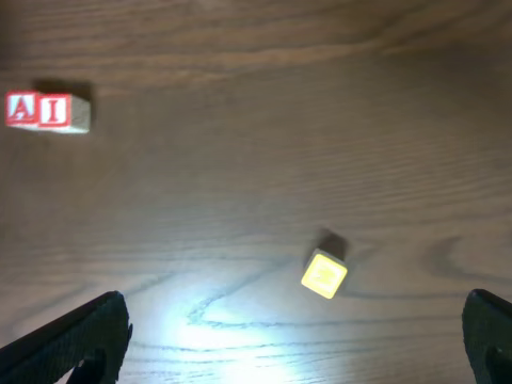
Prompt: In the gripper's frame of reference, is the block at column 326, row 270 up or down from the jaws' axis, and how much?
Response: 11.5 centimetres down.

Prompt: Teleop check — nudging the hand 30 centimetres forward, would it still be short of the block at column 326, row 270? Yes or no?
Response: No.

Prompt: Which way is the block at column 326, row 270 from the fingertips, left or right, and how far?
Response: 3.0 centimetres to the right.

